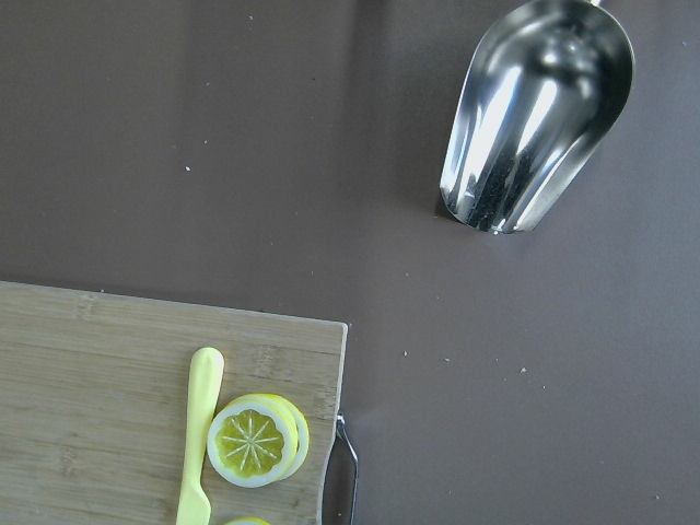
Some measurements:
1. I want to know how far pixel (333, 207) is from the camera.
357 mm
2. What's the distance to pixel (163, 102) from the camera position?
369 mm
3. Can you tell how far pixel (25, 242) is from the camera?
378 mm
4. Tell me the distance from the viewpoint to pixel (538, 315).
342 mm
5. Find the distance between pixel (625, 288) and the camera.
338 mm
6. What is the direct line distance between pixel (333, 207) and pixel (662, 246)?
222 mm
